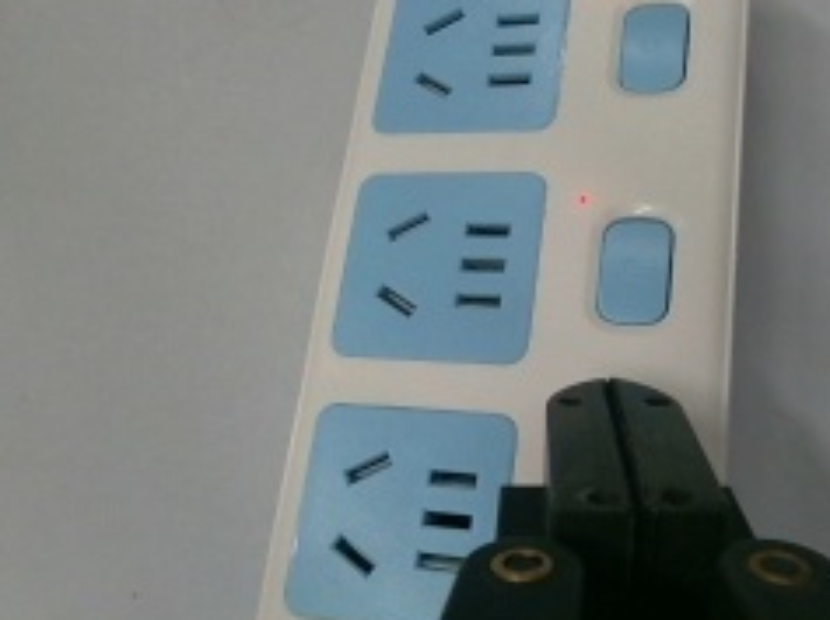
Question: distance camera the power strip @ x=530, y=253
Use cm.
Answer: 12.4 centimeters

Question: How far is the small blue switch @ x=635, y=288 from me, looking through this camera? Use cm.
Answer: 11.9 centimeters

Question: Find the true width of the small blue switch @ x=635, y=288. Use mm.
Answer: 11 millimeters

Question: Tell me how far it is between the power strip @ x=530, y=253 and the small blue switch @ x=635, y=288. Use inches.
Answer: 0.7 inches

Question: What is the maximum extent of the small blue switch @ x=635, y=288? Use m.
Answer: 0.017 meters

